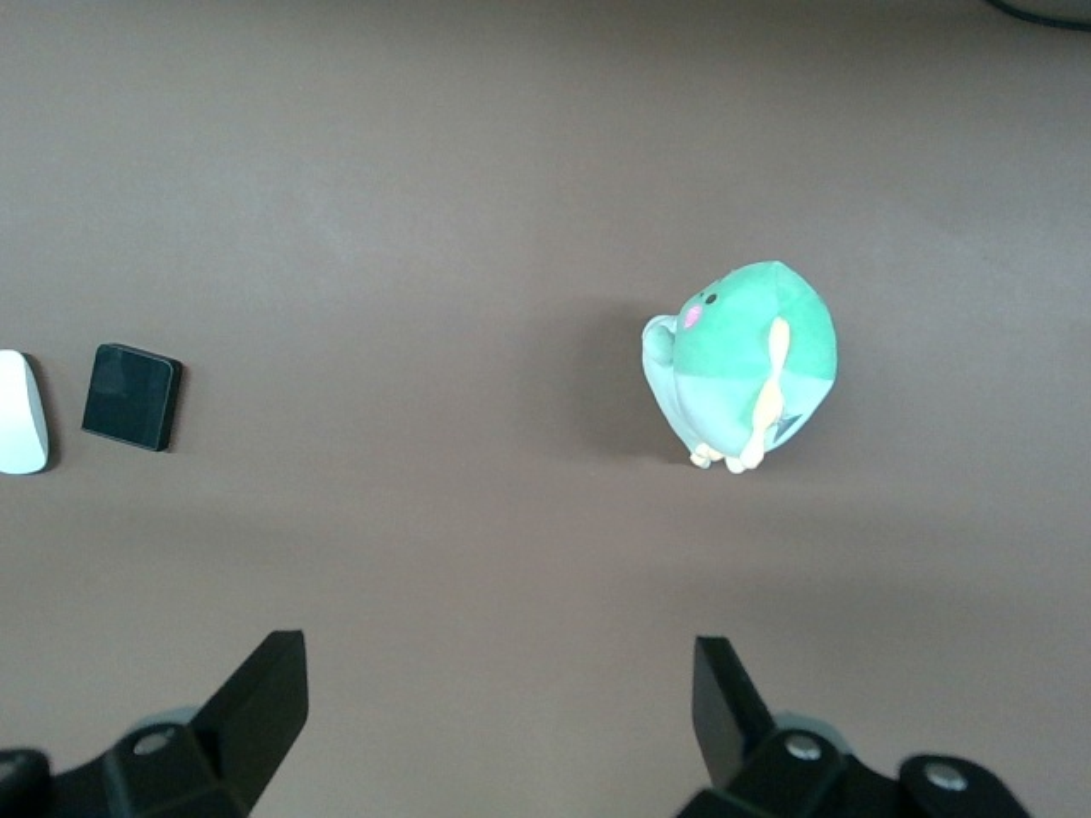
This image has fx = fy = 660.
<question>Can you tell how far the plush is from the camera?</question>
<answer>approximately 40 centimeters</answer>
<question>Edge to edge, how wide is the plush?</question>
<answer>approximately 11 centimeters</answer>
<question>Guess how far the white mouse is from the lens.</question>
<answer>approximately 60 centimeters</answer>
